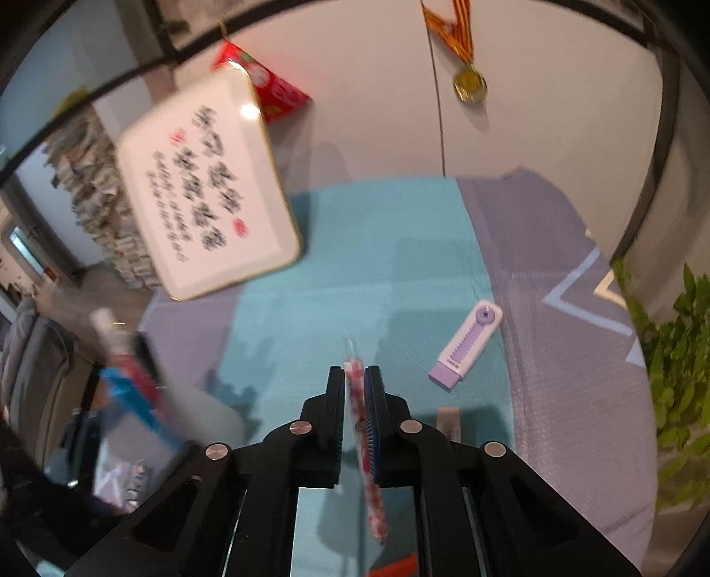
From the camera's viewpoint, the farther of the point at column 143, row 289 and the point at column 348, row 73 is the point at column 143, row 289.
The real-world distance between the point at column 501, row 98 and the point at column 143, row 289 is approximately 1.786 meters.
The distance between the lens and the point at column 129, row 211 is 0.765 meters.
From the look of it, the point at column 501, row 98 is 0.327 meters from the camera.
The distance from the camera to the point at column 394, row 151 minus the distance to the point at column 201, row 458 comes out to 0.413 meters.
The distance between the lens and the point at column 344, row 89 is 0.379 meters.
